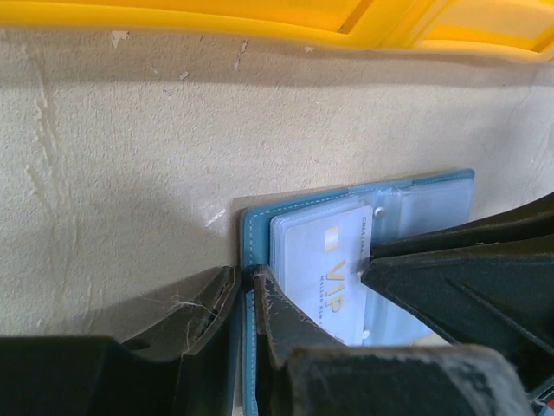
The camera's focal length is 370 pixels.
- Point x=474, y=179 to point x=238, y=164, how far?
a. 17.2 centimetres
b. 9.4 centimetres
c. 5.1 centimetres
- a. 17.2 centimetres
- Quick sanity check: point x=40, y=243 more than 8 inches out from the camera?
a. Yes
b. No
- b. No
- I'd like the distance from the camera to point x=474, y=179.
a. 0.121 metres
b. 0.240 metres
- b. 0.240 metres
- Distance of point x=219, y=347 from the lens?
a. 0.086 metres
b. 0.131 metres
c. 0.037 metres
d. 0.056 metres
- a. 0.086 metres
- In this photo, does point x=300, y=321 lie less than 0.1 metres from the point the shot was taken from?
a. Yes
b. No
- a. Yes
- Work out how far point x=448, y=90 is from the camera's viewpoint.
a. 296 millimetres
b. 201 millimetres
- b. 201 millimetres
